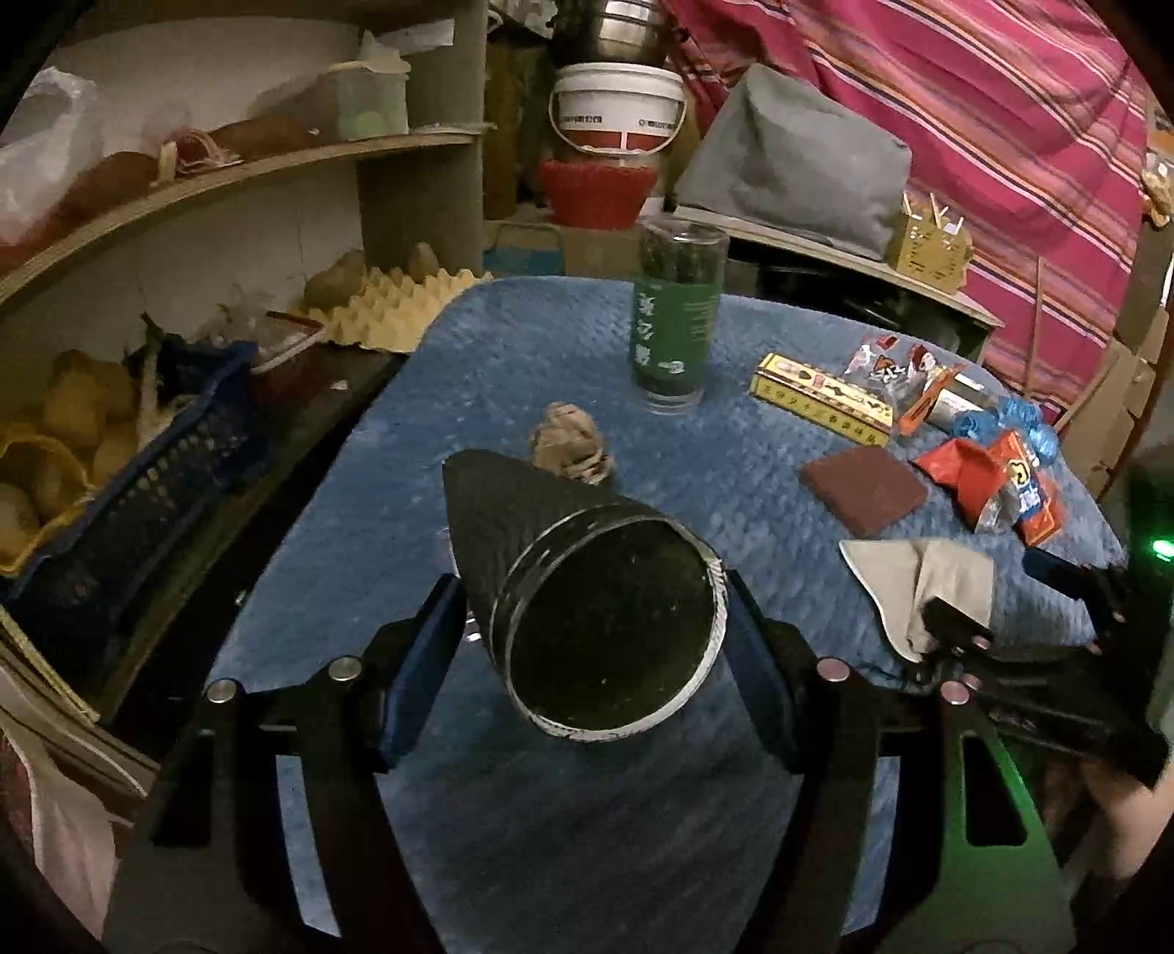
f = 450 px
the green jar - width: 0.054m
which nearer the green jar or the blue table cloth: The blue table cloth
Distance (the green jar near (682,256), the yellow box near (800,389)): 0.148m
